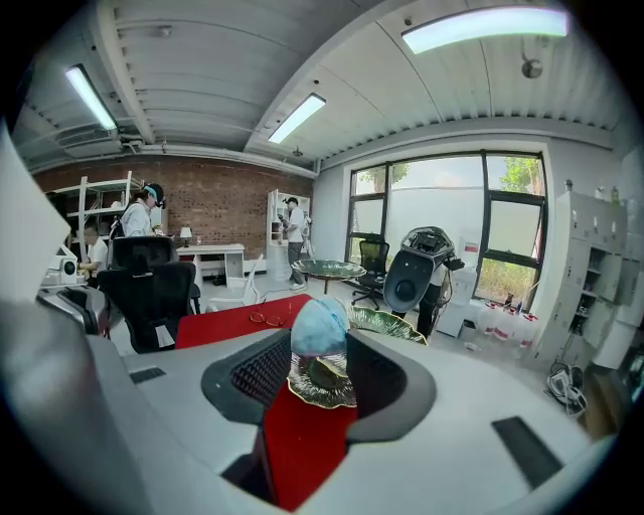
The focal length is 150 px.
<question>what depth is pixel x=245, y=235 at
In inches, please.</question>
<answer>128.9 inches</answer>
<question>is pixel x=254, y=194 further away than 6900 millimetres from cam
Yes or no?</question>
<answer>no</answer>
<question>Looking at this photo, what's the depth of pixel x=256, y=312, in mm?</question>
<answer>602 millimetres</answer>
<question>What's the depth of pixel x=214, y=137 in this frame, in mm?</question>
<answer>2198 millimetres</answer>
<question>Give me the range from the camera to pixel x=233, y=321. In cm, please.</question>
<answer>51.8 centimetres</answer>
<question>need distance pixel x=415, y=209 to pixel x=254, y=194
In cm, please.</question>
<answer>338.5 centimetres</answer>
